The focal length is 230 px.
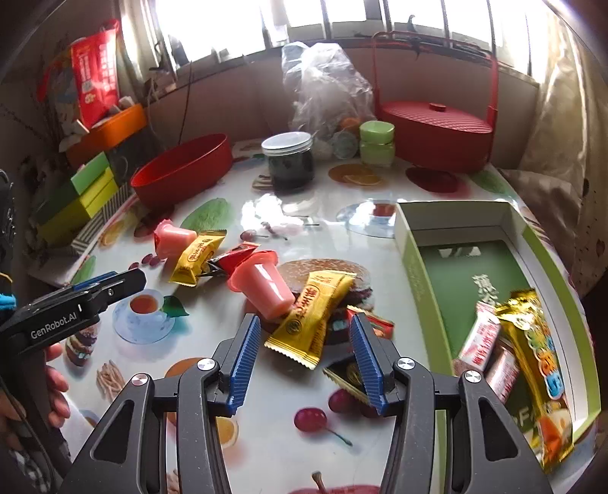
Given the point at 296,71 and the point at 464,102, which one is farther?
the point at 464,102

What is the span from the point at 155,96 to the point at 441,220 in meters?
0.750

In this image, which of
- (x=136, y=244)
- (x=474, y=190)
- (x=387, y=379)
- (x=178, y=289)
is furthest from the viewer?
(x=136, y=244)

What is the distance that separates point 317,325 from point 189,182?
1.035ft

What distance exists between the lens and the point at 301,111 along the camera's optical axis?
1.057 feet

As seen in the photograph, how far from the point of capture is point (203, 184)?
0.353 m

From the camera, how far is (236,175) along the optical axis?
0.373 m

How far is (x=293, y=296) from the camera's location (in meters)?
0.172

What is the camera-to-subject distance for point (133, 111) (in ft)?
1.352

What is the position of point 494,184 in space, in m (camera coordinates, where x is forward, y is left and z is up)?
(0.264, -0.303, 0.118)

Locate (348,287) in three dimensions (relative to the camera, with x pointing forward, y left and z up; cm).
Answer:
(17.7, -3.5, -2.3)

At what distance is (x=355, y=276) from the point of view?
18.4cm

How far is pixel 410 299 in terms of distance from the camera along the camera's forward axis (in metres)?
0.171

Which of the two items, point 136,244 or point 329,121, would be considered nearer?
point 136,244

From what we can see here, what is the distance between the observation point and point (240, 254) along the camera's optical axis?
0.703 ft

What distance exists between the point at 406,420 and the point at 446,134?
353 millimetres

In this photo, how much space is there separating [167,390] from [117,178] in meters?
0.646
